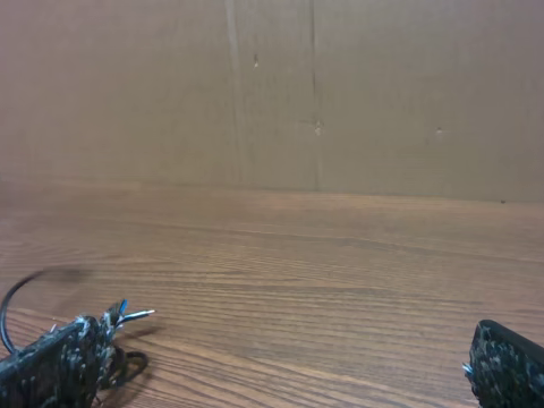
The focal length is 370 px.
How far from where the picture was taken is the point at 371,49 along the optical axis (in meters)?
0.539

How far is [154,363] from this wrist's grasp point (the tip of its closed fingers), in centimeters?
28.8

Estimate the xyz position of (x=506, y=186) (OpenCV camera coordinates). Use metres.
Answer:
(0.362, -0.027, 0.545)

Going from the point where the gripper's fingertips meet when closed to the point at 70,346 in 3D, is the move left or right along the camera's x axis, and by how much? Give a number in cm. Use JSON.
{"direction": "left", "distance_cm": 4.8}

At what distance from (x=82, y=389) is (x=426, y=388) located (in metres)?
0.278

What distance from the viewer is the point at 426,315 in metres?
0.353

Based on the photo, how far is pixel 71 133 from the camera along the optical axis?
810 mm

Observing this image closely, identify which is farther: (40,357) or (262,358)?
(262,358)

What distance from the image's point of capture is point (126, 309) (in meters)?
0.410

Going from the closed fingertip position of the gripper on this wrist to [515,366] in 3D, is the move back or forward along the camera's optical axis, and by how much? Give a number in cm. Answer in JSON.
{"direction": "back", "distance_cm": 2.1}

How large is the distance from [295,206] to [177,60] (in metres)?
0.333

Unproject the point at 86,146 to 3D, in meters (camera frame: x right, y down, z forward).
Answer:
(-0.396, -0.123, 0.811)

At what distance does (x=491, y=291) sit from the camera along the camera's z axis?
0.374 metres

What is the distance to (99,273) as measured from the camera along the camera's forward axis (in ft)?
1.588

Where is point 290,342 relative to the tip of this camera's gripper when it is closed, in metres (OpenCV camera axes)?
(0.012, 0.095, 0.247)

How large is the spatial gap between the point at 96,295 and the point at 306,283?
0.804ft

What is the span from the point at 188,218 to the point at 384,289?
0.341 m

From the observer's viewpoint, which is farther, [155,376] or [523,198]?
[523,198]

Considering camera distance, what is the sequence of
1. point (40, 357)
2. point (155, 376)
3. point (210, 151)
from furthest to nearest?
point (210, 151) > point (155, 376) > point (40, 357)

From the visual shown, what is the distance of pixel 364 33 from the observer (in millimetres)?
533

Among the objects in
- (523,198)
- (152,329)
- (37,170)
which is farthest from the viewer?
(37,170)

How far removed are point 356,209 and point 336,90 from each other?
192mm

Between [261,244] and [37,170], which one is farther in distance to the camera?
[37,170]

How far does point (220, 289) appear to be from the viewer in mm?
427

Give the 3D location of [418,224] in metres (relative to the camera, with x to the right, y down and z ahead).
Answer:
(0.211, 0.030, 0.515)

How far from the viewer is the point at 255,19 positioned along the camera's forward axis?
1.905 feet

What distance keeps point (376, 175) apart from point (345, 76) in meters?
0.169
